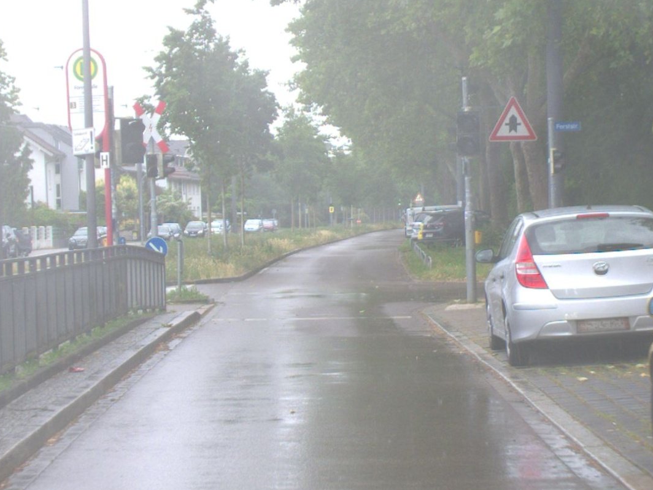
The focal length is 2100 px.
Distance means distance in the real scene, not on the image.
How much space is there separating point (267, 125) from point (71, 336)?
138 ft

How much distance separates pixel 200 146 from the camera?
49.6m

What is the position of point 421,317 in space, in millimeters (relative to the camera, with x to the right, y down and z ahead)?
(1425, 1078, 31599)

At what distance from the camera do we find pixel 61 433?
14128 millimetres

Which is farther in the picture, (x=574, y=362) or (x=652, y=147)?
(x=652, y=147)

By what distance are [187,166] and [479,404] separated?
54.1 ft

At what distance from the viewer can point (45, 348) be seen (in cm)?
1762

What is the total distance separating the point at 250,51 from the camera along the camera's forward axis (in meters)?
56.3

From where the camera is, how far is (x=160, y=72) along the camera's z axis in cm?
4942

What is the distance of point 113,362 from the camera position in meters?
20.4

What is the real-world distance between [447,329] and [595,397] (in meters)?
12.2

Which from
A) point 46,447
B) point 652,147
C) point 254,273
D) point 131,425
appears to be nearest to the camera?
point 46,447

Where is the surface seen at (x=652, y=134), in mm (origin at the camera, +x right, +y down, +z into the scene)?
(9227, -3110, 59596)

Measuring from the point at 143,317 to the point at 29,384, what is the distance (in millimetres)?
9967

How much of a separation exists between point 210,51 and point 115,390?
38.2m

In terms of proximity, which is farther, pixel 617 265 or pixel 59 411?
pixel 617 265

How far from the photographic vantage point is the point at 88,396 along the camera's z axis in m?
16.7

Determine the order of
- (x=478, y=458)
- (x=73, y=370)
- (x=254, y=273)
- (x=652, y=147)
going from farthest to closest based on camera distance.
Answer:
(x=652, y=147)
(x=254, y=273)
(x=478, y=458)
(x=73, y=370)

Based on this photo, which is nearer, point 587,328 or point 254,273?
point 587,328

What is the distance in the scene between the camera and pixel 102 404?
54.0 feet

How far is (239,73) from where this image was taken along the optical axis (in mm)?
55760

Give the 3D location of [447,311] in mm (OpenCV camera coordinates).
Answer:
(1917, 1041, 33352)

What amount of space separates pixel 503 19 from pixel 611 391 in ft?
48.6
